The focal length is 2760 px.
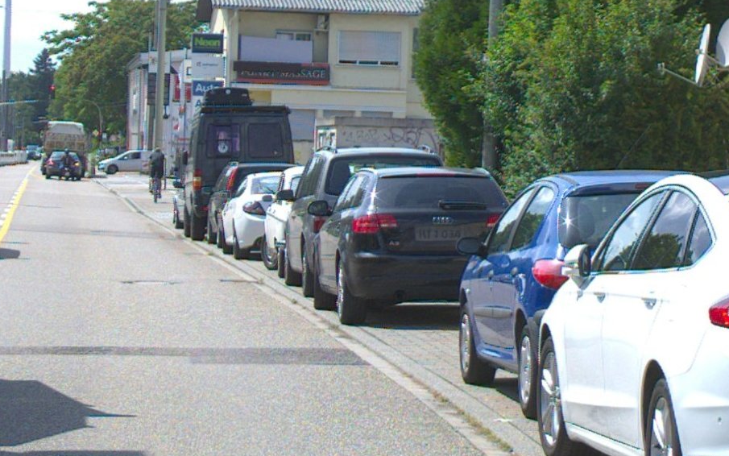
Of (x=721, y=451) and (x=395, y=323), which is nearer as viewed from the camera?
(x=721, y=451)

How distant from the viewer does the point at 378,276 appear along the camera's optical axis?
24.9 m

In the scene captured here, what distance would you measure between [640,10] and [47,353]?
30.8m

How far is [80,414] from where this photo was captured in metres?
16.3

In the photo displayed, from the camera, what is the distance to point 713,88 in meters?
50.3

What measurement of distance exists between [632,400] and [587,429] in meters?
1.57

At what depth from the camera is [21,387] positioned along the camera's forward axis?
711 inches

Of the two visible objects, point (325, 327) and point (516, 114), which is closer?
point (325, 327)

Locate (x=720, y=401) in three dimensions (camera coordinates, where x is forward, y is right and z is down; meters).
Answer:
(10.60, 1.36, 0.66)

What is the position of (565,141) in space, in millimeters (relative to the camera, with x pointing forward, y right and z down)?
(52277, 3812, -1632)

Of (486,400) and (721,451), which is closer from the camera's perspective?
(721,451)

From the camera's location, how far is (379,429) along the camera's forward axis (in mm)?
15624

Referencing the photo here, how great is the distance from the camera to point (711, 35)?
50.8 meters

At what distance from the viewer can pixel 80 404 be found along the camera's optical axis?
55.3ft

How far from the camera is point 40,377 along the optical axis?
18798 millimetres

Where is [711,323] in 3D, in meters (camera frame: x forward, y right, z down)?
(10.81, 1.35, 0.37)

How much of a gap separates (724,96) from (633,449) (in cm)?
3894

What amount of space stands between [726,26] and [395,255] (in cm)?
3312

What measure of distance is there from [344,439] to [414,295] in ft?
32.8

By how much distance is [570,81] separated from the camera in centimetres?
5078

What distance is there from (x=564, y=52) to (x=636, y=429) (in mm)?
39325

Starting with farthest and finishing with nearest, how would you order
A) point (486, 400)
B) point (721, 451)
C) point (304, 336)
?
point (304, 336)
point (486, 400)
point (721, 451)

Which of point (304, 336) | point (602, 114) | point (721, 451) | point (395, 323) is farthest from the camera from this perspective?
point (602, 114)
